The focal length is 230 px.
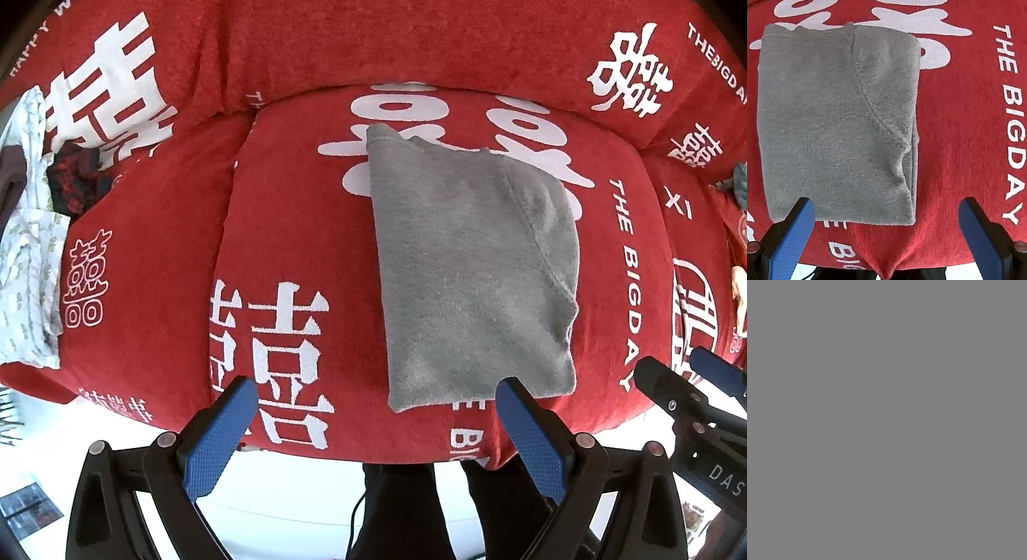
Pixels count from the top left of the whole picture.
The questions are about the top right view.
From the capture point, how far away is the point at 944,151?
1.016 ft

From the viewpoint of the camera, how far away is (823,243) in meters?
0.324

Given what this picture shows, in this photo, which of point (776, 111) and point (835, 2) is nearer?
point (776, 111)

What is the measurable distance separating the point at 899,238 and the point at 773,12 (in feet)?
1.605

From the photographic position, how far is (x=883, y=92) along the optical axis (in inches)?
10.71

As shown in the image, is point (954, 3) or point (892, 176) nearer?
point (892, 176)

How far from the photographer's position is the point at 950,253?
320 mm

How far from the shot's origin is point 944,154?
30.9 cm

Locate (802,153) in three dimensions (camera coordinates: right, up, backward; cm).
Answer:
(-10.4, -1.7, -26.8)

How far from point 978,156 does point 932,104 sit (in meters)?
0.100

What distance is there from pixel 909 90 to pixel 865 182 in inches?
4.77

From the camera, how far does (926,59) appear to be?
0.332 m

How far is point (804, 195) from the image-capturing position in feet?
0.900

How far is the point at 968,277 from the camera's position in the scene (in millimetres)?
899

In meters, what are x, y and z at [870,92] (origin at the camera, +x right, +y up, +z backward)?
(-0.020, 0.057, -0.273)

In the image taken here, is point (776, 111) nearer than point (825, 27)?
Yes

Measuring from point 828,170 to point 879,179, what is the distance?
62 millimetres

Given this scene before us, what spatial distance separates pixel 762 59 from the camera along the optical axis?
29.4cm

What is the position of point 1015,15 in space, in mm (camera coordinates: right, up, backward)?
(253, 245, -346)

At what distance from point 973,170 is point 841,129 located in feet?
0.620
